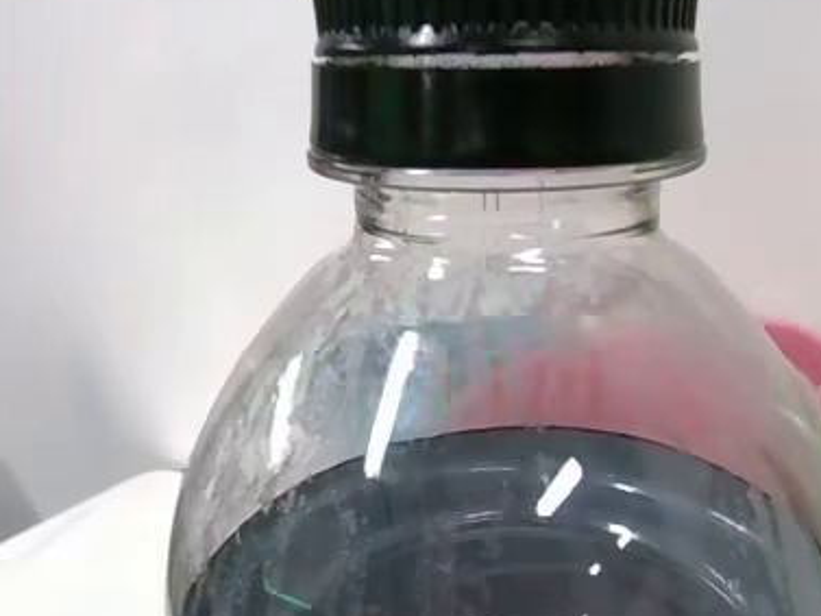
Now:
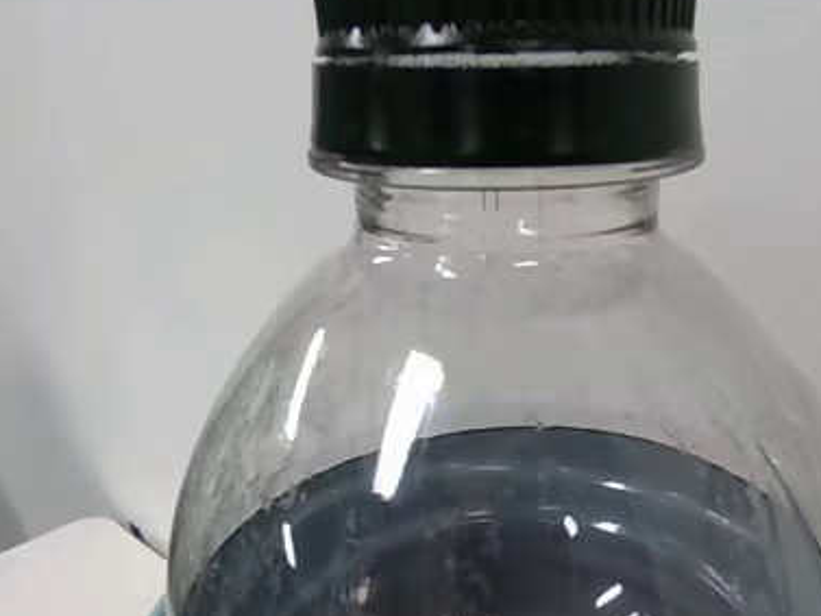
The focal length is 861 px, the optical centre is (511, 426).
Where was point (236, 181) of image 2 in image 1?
[301, 113]
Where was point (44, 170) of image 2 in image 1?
[119, 160]
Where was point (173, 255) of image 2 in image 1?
[243, 191]
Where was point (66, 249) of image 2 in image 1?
[137, 222]
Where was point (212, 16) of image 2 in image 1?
out of view
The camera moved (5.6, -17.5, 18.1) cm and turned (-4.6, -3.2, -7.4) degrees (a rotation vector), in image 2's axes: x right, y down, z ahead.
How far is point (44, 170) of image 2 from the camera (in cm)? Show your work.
Same point in image 1: (119, 160)
Lens distortion: small
Corrected for the turn = (119, 160) rotated by (4.6, 3.2, 7.4) degrees = (206, 43)
Disparity in x = 206 − 44 = 162 px
Pixels from centre = 206 − 511 = -305 px
Depth = (focal length × move right − pixels from centre × move ahead) ÷ disparity = (861 × 5.6 − (-305) × 18.1) ÷ 162 = (4821.6 − (-5520.5)) ÷ 162 = 10342.1 ÷ 162 = 63.8 cm
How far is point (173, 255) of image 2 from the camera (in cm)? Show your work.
Same point in image 1: (243, 191)
Lens distortion: small
Corrected for the turn = (243, 191) rotated by (4.6, 3.2, 7.4) degrees = (325, 89)
Disparity in y = 89 − 255 = -166 px
Pixels from centre = 89 − 426 = -337 px
Depth = (focal length × move down − pixels from centre × move ahead) ÷ disparity = (861 × (-17.5) − (-337) × 18.1) ÷ (-166) = (-15067.5 − (-6099.7)) ÷ (-166) = -8967.8 ÷ (-166) = 54.0 cm
